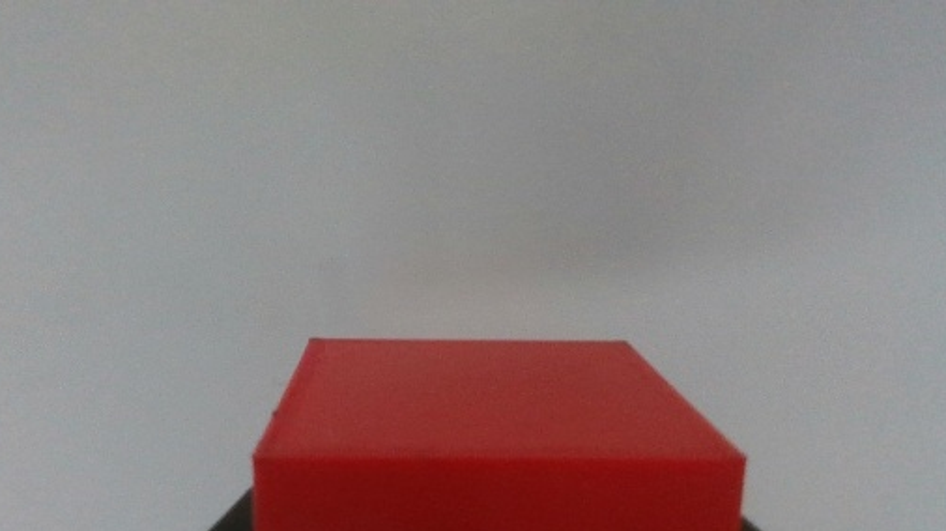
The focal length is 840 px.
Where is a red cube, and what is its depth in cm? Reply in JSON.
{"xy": [498, 494], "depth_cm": 8.1}
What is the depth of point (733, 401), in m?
0.175
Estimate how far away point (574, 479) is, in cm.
8.2
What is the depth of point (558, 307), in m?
0.170
